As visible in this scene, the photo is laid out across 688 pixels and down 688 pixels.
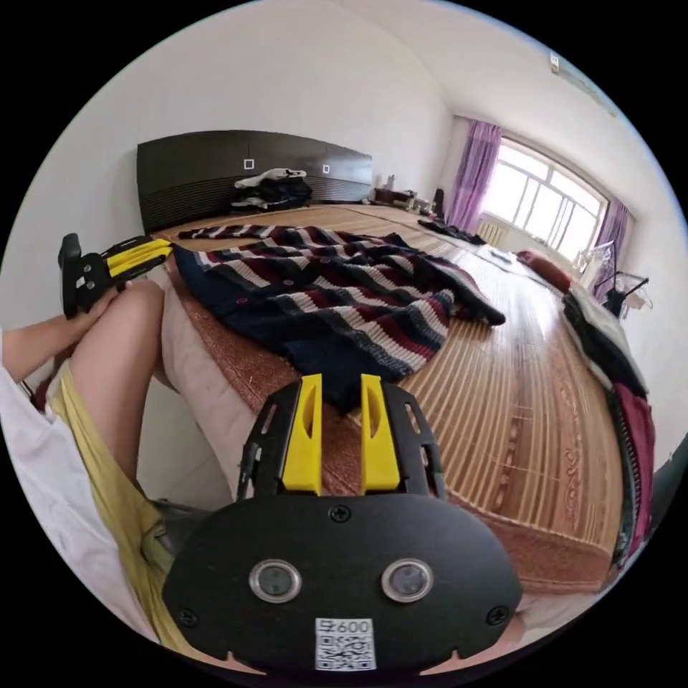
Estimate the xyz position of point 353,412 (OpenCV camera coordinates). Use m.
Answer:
(0.008, 0.057, 0.184)

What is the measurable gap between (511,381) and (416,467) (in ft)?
1.008

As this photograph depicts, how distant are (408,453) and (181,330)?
35.4 cm

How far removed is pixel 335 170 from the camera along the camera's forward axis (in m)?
1.548

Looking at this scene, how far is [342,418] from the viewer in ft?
0.598

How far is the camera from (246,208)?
0.960 m

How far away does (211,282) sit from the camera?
0.304m

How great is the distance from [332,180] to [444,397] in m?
2.268

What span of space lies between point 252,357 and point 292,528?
0.216 m

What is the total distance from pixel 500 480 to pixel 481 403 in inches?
4.02

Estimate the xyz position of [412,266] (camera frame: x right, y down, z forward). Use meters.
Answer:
(0.135, -0.169, 0.368)

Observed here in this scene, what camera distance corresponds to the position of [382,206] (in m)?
1.880

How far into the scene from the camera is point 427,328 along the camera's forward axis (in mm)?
274

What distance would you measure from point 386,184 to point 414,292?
114.65 inches

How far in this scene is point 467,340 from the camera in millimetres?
315

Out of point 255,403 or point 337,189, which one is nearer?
point 255,403

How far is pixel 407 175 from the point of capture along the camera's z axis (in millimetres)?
2391

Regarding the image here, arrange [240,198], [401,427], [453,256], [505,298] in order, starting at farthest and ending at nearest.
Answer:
[240,198] > [453,256] > [505,298] > [401,427]

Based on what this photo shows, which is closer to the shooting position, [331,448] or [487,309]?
[331,448]

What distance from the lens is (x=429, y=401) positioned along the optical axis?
21.7cm

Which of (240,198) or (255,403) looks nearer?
(255,403)

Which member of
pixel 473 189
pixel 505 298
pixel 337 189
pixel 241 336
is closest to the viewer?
pixel 241 336

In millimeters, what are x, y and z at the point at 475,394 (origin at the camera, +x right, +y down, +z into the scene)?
(174, 57, 232)
